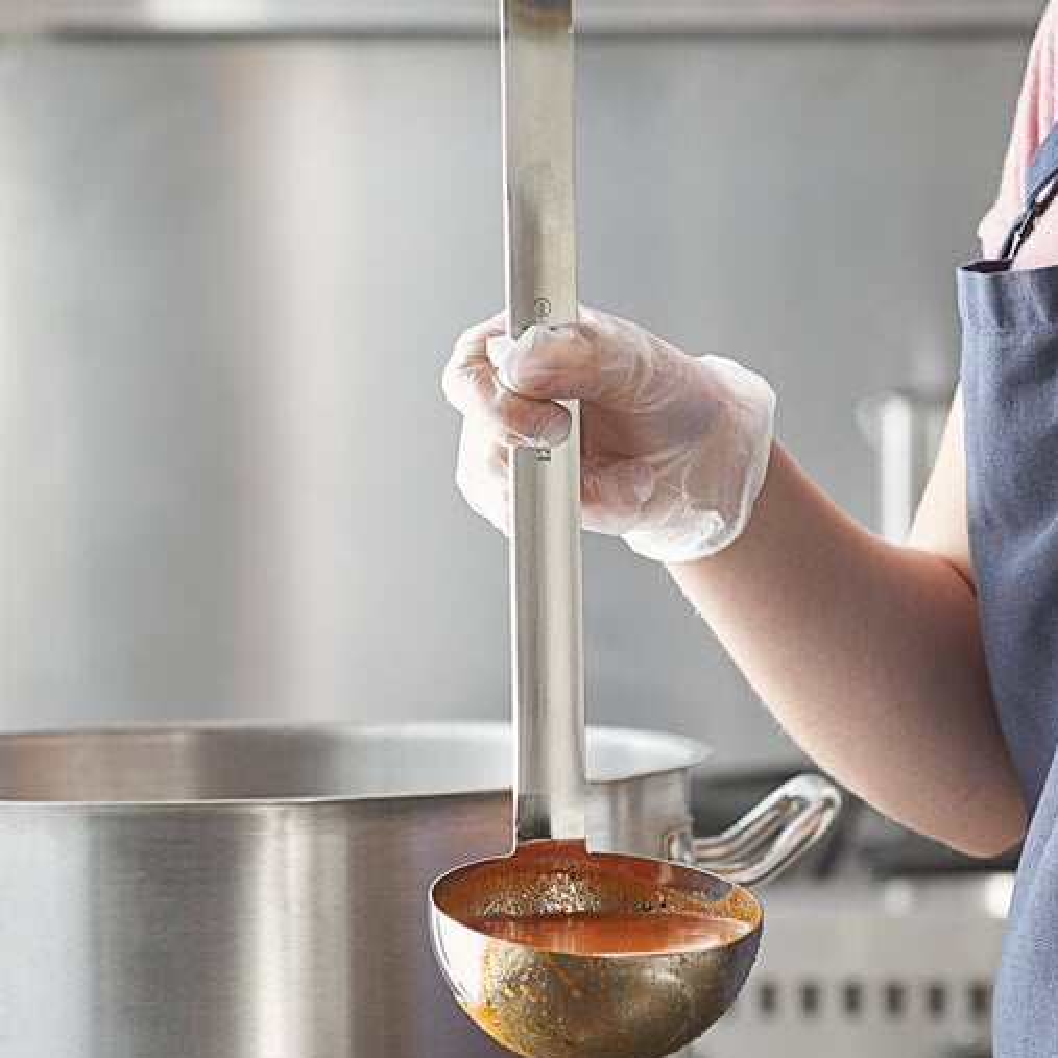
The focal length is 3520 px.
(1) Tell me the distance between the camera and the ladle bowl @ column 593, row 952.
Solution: 4.1 feet
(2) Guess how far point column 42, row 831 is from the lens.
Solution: 4.1 feet
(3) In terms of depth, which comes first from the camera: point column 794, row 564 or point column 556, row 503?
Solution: point column 556, row 503
